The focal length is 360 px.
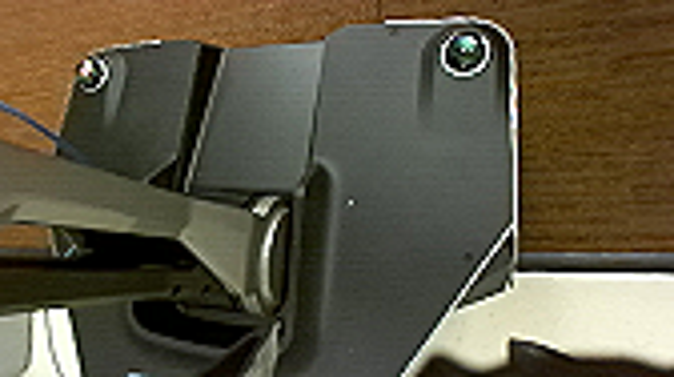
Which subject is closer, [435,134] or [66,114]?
[435,134]

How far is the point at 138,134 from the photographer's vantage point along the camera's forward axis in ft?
1.708

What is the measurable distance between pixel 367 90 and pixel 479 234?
21.4cm

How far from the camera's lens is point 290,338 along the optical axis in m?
0.387

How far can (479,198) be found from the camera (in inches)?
15.31

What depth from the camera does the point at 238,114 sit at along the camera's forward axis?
20.68 inches

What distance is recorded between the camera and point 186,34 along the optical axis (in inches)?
24.54

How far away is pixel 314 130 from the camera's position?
1.473ft

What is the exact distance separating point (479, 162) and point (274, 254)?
0.240 meters

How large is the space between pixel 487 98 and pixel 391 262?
0.705ft

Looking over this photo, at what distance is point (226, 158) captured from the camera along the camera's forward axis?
1.653 ft

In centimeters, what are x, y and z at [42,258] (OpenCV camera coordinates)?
(-17.5, 4.2, 21.5)

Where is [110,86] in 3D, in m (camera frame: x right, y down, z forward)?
(-0.344, -0.156, 0.551)

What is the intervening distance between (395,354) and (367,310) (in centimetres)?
5.1

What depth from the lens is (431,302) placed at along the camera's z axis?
373mm

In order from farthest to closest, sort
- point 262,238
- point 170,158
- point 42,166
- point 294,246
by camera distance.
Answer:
point 170,158, point 294,246, point 262,238, point 42,166

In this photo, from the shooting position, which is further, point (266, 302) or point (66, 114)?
point (66, 114)

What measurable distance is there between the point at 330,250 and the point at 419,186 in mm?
122

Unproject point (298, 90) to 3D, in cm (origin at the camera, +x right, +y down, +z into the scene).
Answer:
(-5.2, -13.9, 51.1)

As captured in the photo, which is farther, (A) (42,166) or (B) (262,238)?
(B) (262,238)

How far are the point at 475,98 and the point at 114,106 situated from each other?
51.1 centimetres

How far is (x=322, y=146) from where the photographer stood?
440 mm

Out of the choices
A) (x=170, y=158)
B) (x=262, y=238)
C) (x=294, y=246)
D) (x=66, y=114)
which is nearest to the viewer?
(x=262, y=238)
